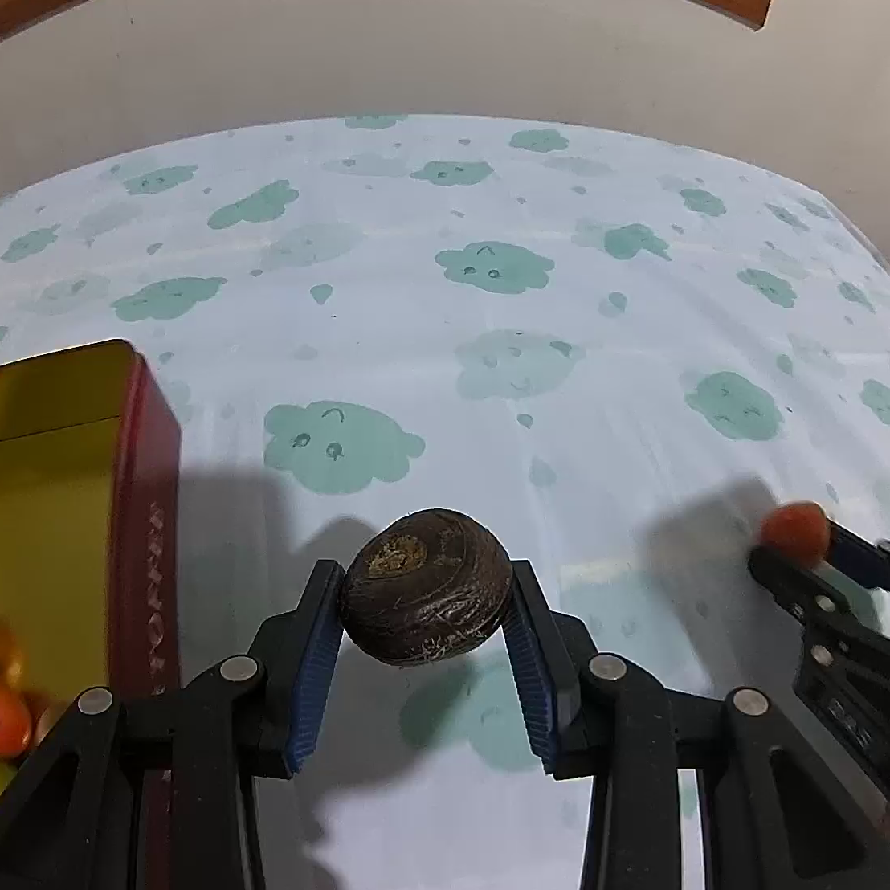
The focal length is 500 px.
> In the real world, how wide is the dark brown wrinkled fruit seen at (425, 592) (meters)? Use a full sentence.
The dark brown wrinkled fruit seen at (425, 592) is approximately 0.038 m in width.
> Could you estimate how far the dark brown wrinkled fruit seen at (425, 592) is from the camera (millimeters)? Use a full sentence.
The camera is separated from the dark brown wrinkled fruit seen at (425, 592) by 97 mm.
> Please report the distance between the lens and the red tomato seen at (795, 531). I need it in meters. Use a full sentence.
In this image, the depth of the red tomato seen at (795, 531) is roughly 0.165 m.
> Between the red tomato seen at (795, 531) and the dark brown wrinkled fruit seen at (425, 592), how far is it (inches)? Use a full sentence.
The distance from the dark brown wrinkled fruit seen at (425, 592) to the red tomato seen at (795, 531) is 6.8 in.
